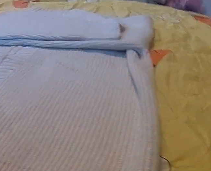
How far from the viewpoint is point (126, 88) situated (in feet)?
0.95

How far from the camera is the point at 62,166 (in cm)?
17.6

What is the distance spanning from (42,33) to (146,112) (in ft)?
0.83

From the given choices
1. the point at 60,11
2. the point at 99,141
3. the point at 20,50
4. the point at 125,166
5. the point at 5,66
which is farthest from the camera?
the point at 60,11

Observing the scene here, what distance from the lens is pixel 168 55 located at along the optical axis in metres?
0.38

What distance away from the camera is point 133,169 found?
0.566ft

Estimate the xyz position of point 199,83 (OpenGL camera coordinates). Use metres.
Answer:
(0.130, 0.006, -0.318)

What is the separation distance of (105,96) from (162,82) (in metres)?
0.08

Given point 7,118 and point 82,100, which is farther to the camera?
point 82,100

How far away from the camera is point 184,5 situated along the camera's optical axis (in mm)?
1921

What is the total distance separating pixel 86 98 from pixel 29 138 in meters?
0.08

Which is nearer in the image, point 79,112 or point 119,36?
point 79,112

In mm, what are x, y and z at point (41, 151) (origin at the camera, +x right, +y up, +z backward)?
(-54, -54, -190)

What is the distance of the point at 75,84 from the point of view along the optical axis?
0.940ft

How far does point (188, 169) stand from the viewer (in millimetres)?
187

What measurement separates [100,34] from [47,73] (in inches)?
5.54

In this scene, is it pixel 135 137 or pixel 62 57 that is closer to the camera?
pixel 135 137

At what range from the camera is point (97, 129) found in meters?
0.22

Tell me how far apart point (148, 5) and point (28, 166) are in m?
0.70

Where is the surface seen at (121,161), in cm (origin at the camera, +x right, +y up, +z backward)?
(1.3, -6.1, -18.8)

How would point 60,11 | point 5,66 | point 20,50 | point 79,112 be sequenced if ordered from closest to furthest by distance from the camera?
point 79,112, point 5,66, point 20,50, point 60,11

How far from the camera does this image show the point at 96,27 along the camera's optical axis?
1.425 ft

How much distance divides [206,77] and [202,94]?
4.6 cm
